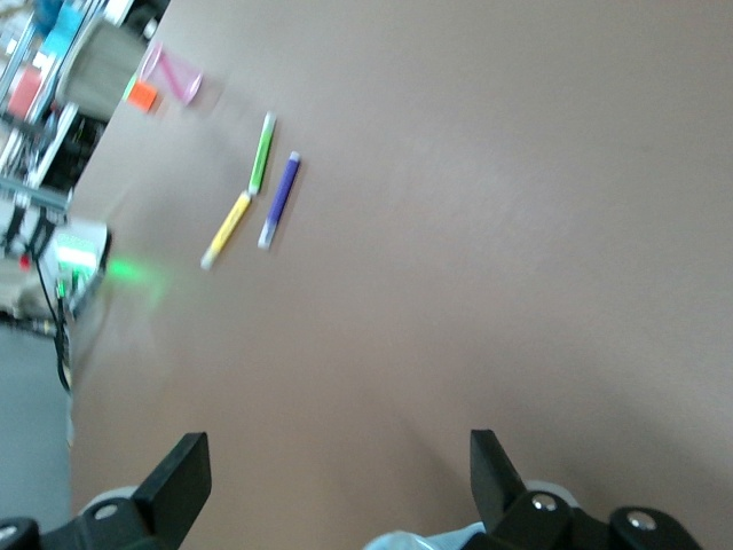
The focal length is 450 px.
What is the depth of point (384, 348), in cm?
40.4
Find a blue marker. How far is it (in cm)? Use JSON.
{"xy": [289, 177], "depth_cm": 59.2}
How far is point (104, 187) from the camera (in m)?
1.297
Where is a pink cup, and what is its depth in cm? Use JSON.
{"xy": [166, 71], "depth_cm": 97.6}
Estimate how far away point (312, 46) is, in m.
0.685
